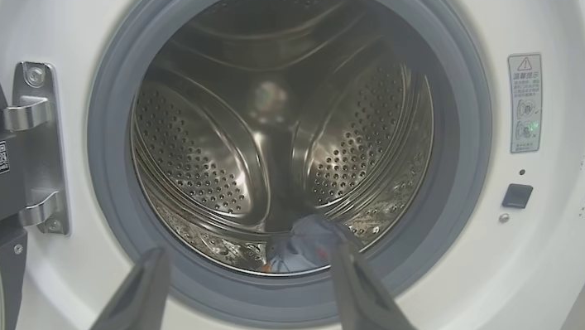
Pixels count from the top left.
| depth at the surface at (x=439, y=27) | 29.8 centimetres |
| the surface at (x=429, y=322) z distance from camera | 40.3 centimetres |
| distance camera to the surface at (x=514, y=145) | 34.4 centimetres |
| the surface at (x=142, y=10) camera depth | 26.7 centimetres |
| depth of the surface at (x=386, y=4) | 28.9 centimetres |
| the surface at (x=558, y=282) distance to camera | 38.0 centimetres |
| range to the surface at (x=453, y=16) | 29.7 centimetres |
